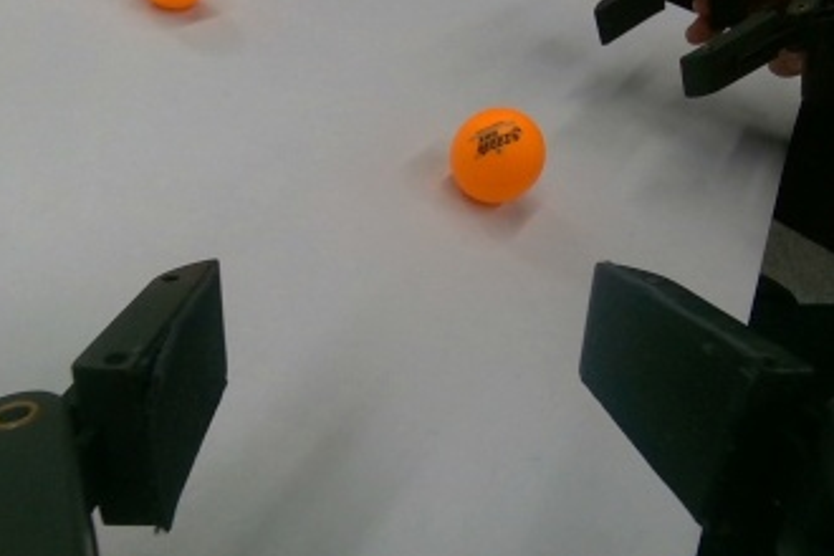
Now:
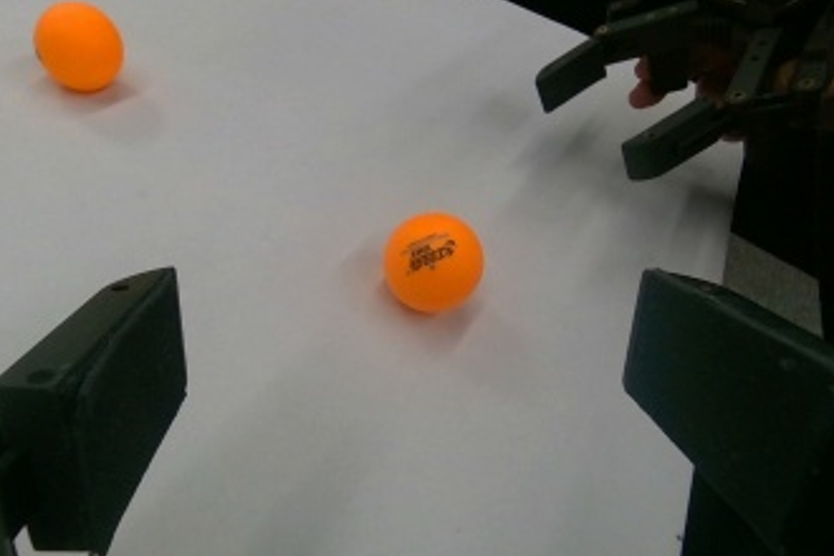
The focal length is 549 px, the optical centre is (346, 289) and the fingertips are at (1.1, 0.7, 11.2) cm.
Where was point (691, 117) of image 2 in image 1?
[752, 28]
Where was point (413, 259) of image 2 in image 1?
[481, 143]
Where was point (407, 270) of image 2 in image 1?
[475, 154]
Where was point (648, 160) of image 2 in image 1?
[706, 76]
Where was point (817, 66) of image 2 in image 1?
out of view
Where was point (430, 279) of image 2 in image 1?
[496, 163]
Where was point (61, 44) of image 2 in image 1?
out of view
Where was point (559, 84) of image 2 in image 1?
[618, 14]
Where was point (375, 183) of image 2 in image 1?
[438, 99]
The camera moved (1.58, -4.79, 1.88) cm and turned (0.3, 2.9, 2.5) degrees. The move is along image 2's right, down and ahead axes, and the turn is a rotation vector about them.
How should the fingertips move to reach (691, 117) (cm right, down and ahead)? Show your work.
In image 1: (752, 28)
Lens distortion: small
Without the rotation = (752, 28) rotated by (-0.3, -2.9, -2.5) degrees = (699, 24)
Parallax in y = 24 - 117 = -93 px
Pixels from centre = 24 - 289 = -265 px
Depth = (focal length * move down - pixels from centre * move ahead) / parallax = (549 * (-4.79) - (-265) * 1.88) / (-93) = (-2629.71 - (-498.2)) / (-93) = -2131.51 / (-93) = 22.9 cm
Right of the camera ≈ 14.6 cm
Down from the camera ≈ -7.2 cm
Offset = (right, down, depth) - fingertips = (14.6, -7.2, 22.9) - (1.1, 0.7, 11.2) = (13.5, -7.9, 11.7) cm
Is that point where the fingertips would close? no
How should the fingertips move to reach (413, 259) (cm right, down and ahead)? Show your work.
In image 1: (481, 143)
Lens distortion: small
Without the rotation = (481, 143) rotated by (-0.3, -2.9, -2.5) degrees = (445, 143)
Parallax in y = 143 - 259 = -116 px
Pixels from centre = 143 - 289 = -146 px
Depth = (focal length * move down - pixels from centre * move ahead) / parallax = (549 * (-4.79) - (-146) * 1.88) / (-116) = (-2629.71 - (-274.48)) / (-116) = -2355.23 / (-116) = 20.3 cm
Right of the camera = (x - centre x) * depth / focal length = (413 - 346) * 20.3 / 549 = 2.5 cm
Down from the camera = (y - centre y) * depth / focal length = (259 - 289) * 20.3 / 549 = -1.1 cm
Offset = (right, down, depth) - fingertips = (2.5, -1.1, 20.3) - (1.1, 0.7, 11.2) = (1.4, -1.8, 9.1) cm
Is that point where the fingertips would close? no
